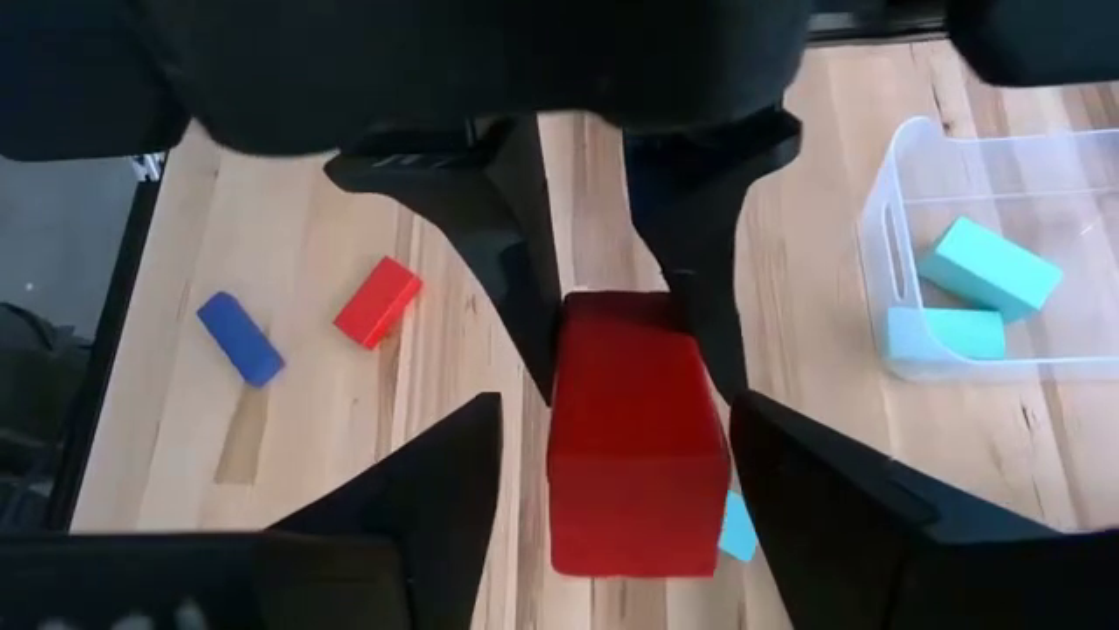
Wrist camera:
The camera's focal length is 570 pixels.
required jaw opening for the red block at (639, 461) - 3.1 cm.
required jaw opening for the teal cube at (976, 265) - 3.8 cm.
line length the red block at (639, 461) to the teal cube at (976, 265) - 32.0 cm.
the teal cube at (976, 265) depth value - 32.4 cm.
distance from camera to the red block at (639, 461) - 10.0 cm.
